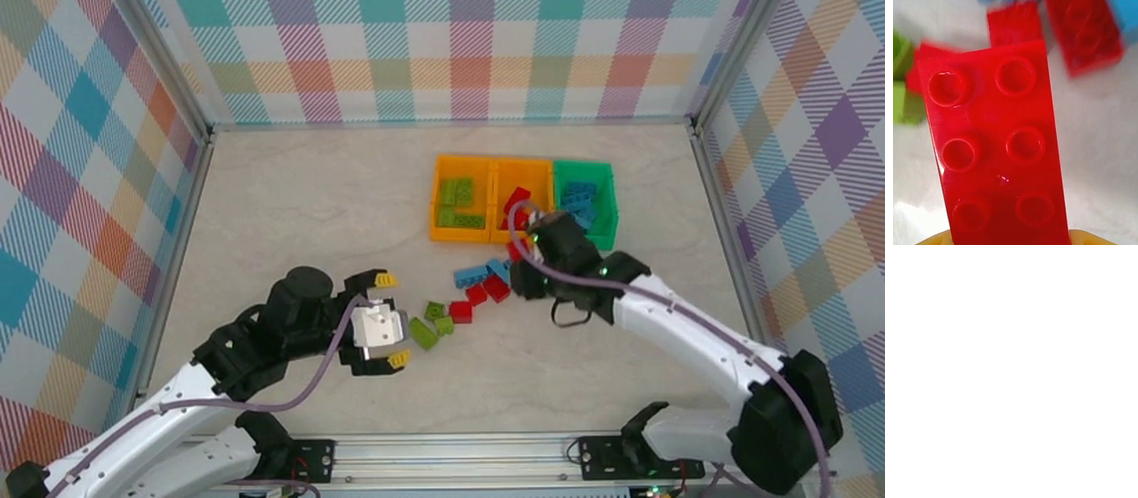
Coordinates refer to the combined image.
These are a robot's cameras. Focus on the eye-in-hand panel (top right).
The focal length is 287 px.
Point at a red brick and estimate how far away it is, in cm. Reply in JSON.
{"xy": [1000, 168], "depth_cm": 7.3}
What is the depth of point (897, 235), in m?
0.205
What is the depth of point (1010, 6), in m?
0.170
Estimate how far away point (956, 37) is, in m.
0.198
